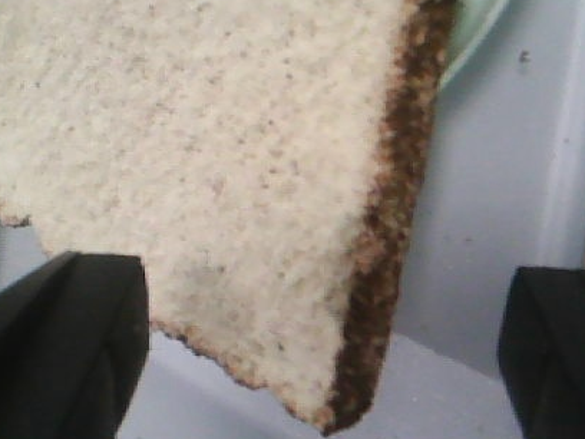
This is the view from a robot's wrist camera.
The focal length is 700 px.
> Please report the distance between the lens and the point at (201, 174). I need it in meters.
Around 0.162 m.
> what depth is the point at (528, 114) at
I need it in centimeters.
Around 15.3 cm.
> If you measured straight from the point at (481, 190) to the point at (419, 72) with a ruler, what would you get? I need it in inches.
Around 1.7 in.
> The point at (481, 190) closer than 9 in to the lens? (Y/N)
Y.
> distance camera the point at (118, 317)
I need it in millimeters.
Around 99 mm.
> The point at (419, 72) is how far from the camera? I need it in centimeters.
Around 13.1 cm.
